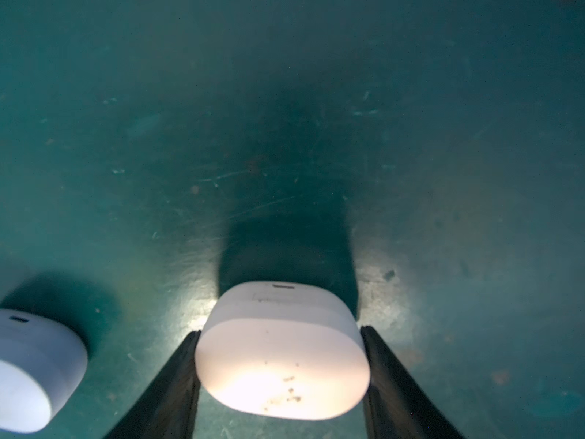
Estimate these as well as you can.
I'd like to know the distance between the spot at (403, 85) and the peach charging case located at (283, 353). Give it in m. 0.086 metres
I'd like to know the distance between the spot at (287, 374) and the spot at (231, 214). Give it in m. 0.053 metres
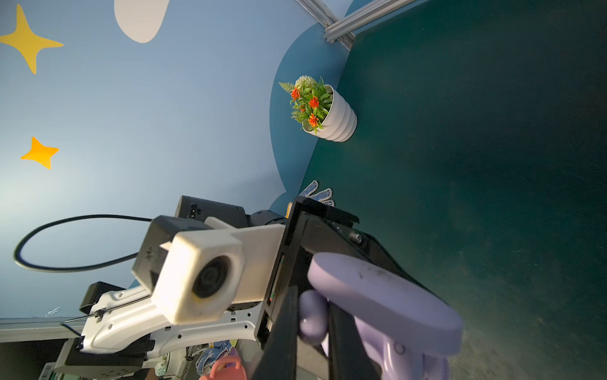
I'd like to know the distance between the lavender earbud located at (313, 320) and the spot at (522, 55). Give it in m. 0.490 metres
I'd like to know the distance between the spot at (310, 43) and the spot at (150, 325). Give it in m. 0.759 metres
